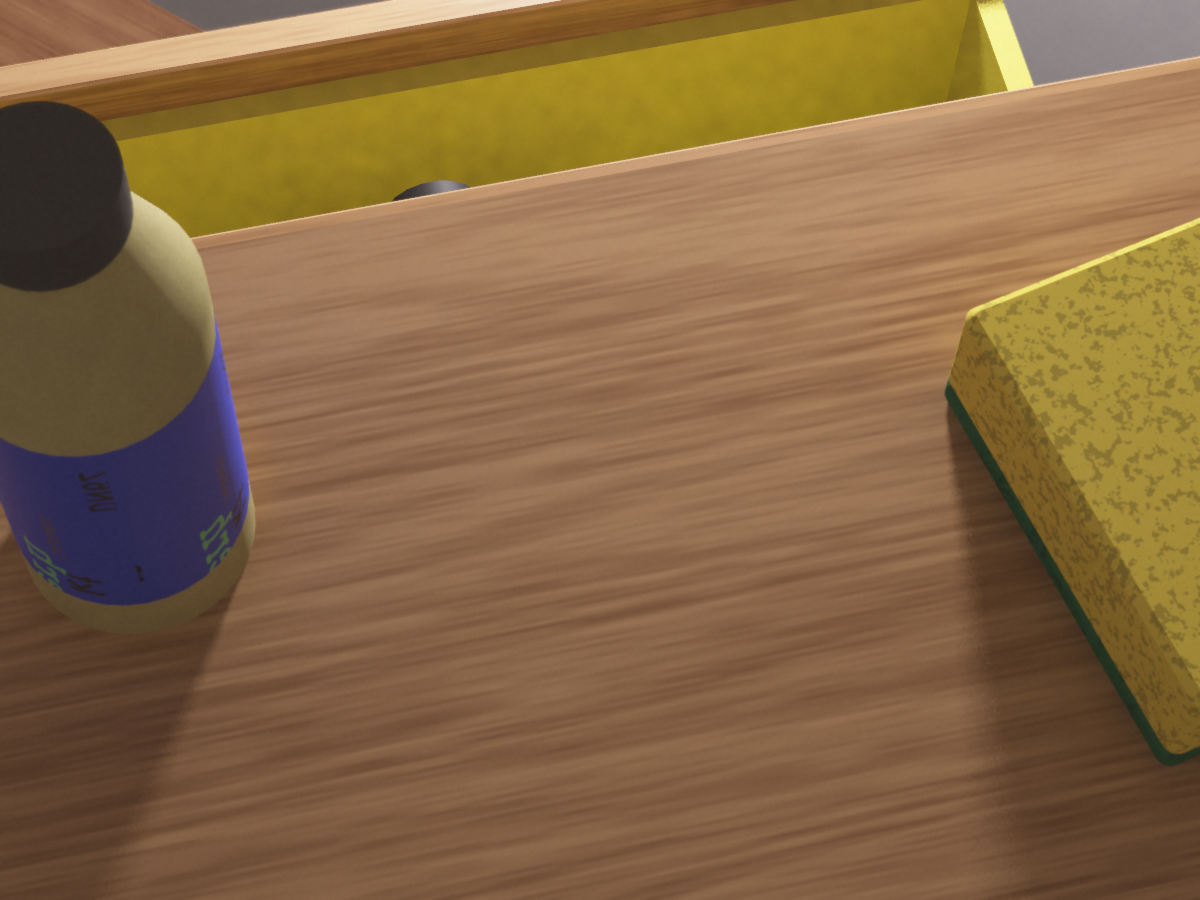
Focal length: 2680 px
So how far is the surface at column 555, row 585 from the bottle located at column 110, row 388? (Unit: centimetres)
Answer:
12.8 cm
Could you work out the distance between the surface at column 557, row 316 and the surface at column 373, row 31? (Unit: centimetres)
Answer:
22.1 cm
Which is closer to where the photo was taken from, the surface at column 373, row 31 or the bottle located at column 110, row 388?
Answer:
The bottle located at column 110, row 388
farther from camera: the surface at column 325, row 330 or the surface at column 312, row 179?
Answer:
The surface at column 312, row 179
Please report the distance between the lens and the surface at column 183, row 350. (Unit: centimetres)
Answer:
48.0 cm
